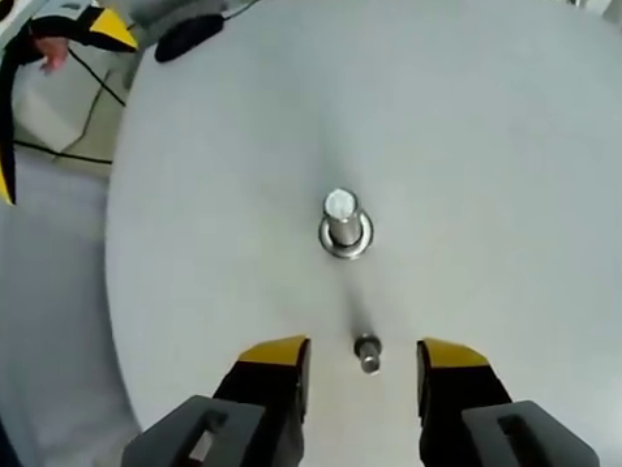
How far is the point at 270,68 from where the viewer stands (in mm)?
256

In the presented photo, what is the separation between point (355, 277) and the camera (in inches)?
7.44

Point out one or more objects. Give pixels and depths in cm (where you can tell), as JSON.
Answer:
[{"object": "large upright bolt", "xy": [344, 222], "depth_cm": 13.4}, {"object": "small upright bolt", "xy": [369, 354]}]

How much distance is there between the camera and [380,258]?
18.9cm

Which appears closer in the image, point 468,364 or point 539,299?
point 468,364

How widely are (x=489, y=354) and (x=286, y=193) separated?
0.198 metres

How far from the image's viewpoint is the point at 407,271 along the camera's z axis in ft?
0.602

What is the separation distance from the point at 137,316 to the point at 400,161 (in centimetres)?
26.8

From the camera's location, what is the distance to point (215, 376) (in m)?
0.187

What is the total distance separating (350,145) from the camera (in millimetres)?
216

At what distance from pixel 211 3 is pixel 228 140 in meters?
0.416

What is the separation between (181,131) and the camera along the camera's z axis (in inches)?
9.98

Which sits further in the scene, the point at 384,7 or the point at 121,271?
the point at 384,7

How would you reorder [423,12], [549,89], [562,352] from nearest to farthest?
1. [562,352]
2. [549,89]
3. [423,12]

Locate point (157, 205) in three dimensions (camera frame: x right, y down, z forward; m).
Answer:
(-0.148, -0.025, 0.235)

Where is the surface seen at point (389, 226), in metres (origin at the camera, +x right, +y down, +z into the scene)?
(0.056, -0.005, 0.194)

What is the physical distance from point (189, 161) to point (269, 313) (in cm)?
15.9

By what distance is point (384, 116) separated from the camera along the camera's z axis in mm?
218
